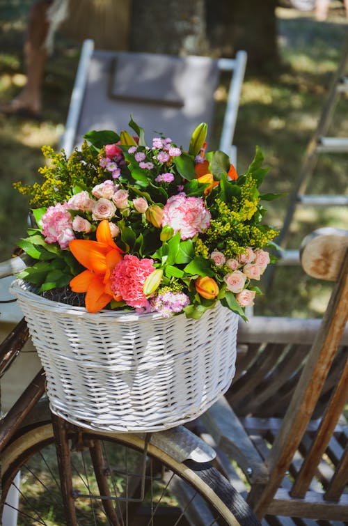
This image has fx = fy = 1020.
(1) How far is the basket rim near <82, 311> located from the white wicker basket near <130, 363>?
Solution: ~12.7 cm
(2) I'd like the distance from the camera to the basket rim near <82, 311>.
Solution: ~160.1 cm
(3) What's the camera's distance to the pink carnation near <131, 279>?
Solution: ~159.4 cm
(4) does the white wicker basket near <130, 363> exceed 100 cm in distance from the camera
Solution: Yes
